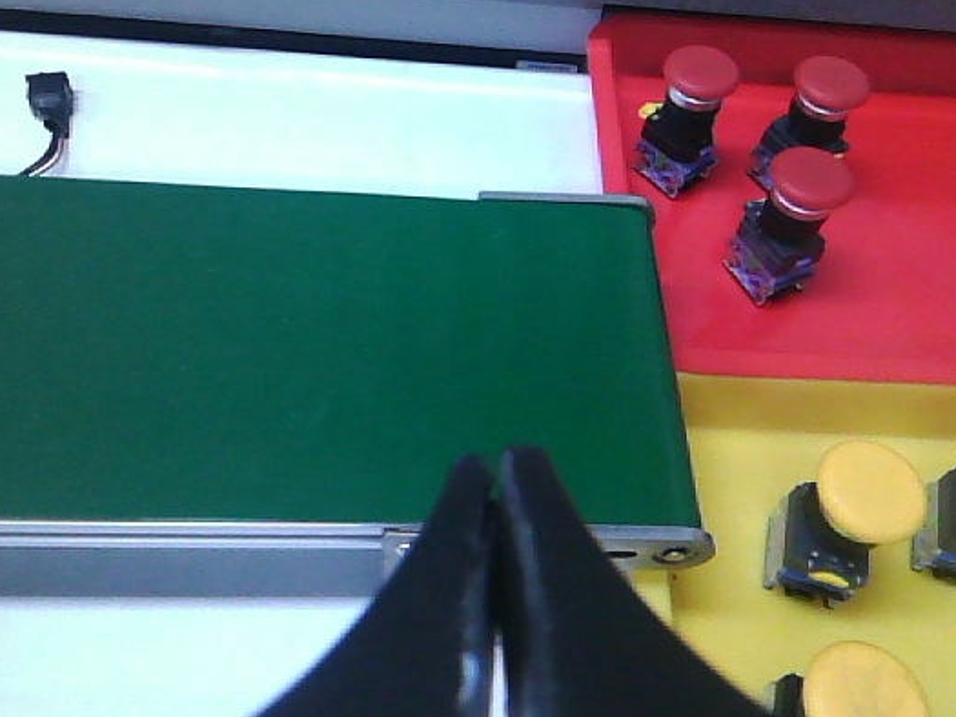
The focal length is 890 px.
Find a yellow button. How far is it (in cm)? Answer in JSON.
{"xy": [873, 503], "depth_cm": 30.8}
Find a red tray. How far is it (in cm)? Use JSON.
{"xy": [949, 272], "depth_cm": 47.7}
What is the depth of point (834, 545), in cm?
33.3
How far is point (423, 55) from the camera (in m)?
0.556
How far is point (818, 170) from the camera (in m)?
0.406
